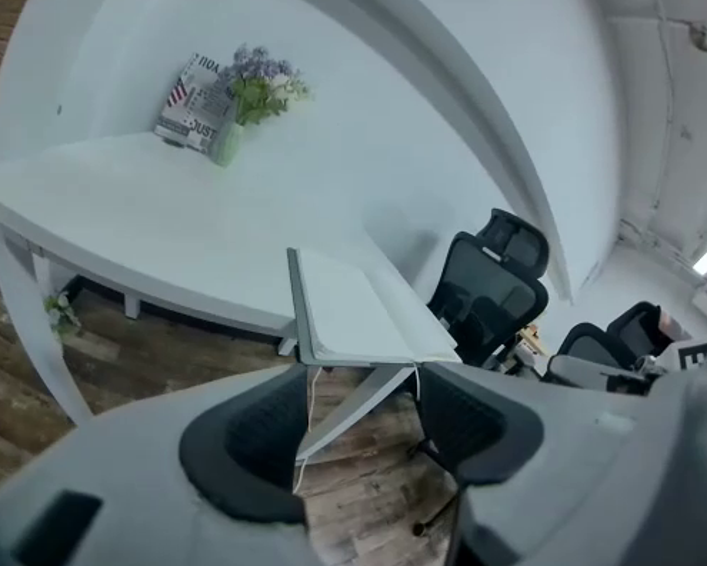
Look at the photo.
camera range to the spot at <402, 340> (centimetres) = 29.4
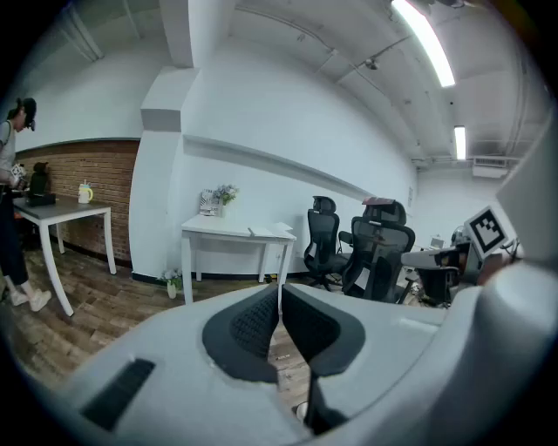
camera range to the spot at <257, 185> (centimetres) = 140.9
